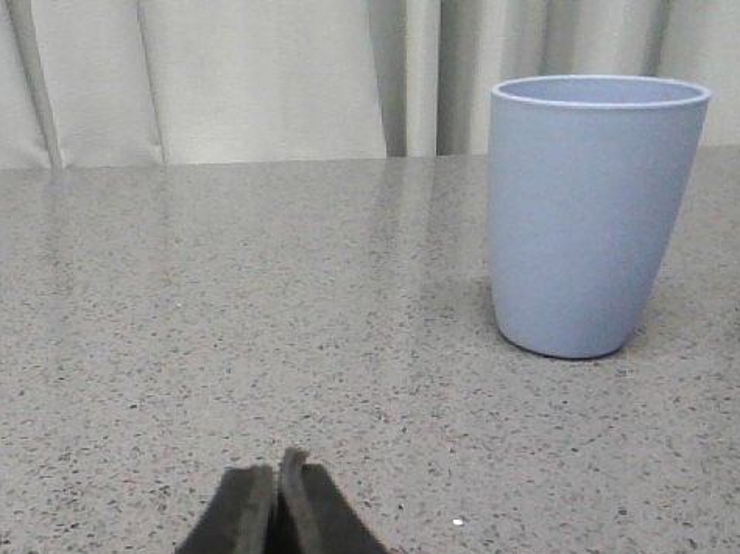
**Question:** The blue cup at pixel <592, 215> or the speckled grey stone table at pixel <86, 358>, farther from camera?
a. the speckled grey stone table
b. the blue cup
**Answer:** a. the speckled grey stone table

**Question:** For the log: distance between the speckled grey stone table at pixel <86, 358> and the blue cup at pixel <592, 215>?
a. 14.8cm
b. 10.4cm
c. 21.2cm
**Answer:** c. 21.2cm

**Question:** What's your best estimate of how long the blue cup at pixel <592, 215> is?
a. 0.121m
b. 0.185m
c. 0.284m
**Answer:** a. 0.121m

